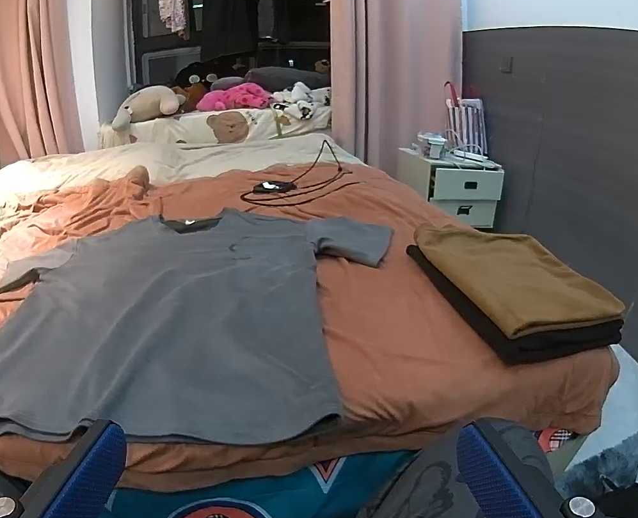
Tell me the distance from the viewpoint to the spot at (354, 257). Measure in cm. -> 70.5 centimeters from the camera.
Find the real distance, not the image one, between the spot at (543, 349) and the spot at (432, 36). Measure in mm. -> Straight line: 1926 millimeters.
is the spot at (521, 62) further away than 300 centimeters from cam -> Nope.
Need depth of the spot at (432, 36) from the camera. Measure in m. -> It's about 1.845 meters away.
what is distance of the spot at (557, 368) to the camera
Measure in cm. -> Close to 45.6 centimeters.
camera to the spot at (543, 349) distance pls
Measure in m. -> 0.447 meters.
